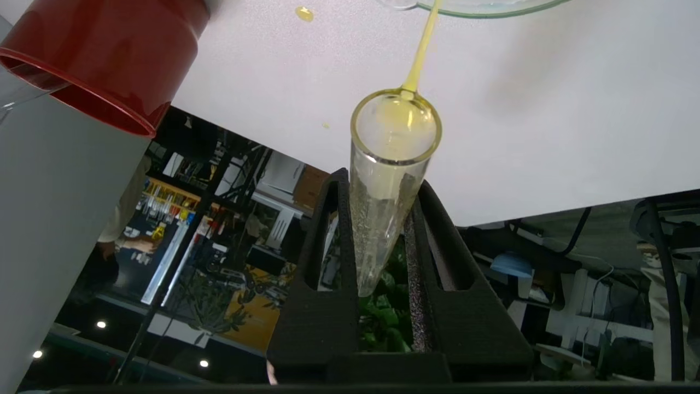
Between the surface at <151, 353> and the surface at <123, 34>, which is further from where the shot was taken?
surface at <151, 353>

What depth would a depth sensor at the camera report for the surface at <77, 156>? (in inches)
24.1

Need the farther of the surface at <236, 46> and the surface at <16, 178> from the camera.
surface at <16, 178>

